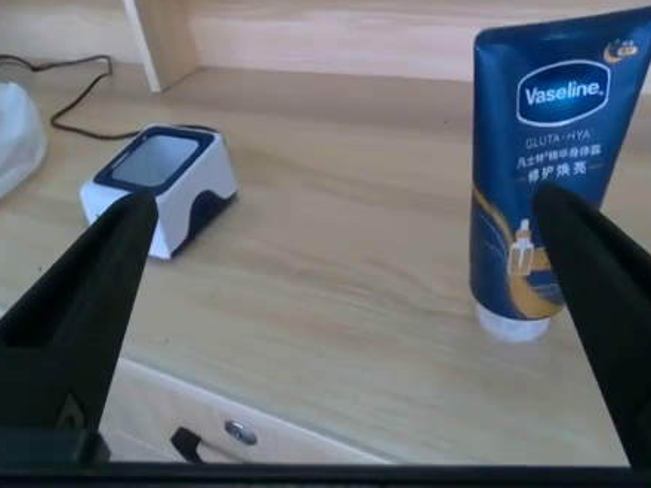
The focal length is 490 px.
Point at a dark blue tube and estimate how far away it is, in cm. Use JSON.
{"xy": [552, 166], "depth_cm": 24.8}
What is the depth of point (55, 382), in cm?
7.1
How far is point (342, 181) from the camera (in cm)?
50.4
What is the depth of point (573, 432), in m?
0.274
